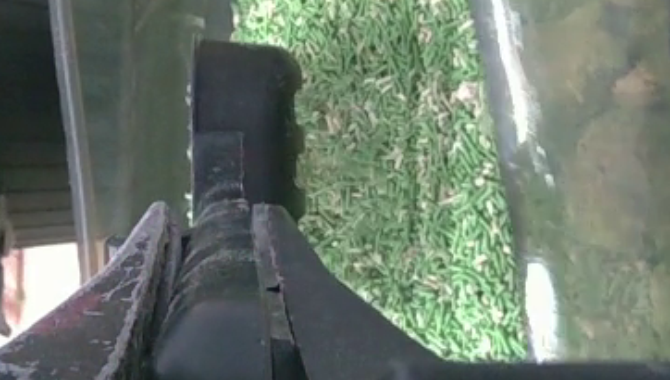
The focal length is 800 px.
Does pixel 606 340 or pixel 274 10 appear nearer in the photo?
pixel 606 340

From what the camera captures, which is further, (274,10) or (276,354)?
(274,10)

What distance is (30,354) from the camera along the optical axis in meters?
0.08

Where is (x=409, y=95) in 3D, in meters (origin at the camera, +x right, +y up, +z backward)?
(0.025, 0.033, -0.276)

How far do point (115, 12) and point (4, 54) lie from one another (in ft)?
0.21

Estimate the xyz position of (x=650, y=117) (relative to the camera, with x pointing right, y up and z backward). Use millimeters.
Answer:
(59, 14, -158)

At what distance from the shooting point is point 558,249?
15.2 centimetres

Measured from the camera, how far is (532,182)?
5.97 inches

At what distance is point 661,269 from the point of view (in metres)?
0.16

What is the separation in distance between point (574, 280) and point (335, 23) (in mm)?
176

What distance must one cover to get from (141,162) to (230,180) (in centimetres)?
17.9

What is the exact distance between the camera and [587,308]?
0.15 m

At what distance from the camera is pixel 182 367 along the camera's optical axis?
0.09m

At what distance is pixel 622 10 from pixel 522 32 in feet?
0.08

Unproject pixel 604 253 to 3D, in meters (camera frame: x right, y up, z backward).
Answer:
(0.049, -0.011, -0.154)

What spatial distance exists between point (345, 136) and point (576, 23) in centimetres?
15.5

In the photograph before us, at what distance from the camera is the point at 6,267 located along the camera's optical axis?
387mm

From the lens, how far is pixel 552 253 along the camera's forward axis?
0.498 feet

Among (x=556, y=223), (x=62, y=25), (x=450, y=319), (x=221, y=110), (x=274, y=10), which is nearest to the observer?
(x=556, y=223)

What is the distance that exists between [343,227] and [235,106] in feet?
0.41

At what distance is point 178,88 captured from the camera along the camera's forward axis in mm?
357

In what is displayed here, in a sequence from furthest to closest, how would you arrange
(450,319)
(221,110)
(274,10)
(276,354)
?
(274,10)
(450,319)
(221,110)
(276,354)

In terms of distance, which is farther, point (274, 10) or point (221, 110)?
point (274, 10)
